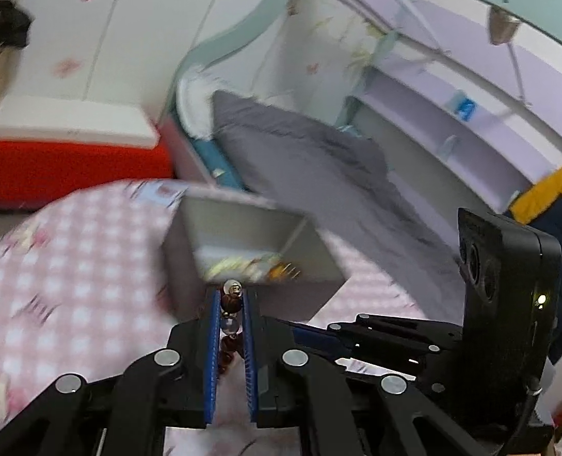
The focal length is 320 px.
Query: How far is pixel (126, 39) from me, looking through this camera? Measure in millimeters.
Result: ~1002 millimeters
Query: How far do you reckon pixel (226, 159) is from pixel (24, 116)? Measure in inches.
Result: ~30 inches
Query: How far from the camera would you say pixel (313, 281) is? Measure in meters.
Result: ~0.25 meters
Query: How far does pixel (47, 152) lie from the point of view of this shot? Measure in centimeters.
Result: ~82 centimeters
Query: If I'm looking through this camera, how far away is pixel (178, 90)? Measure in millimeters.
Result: ~1216 millimeters
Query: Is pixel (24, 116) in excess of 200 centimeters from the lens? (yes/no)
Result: no
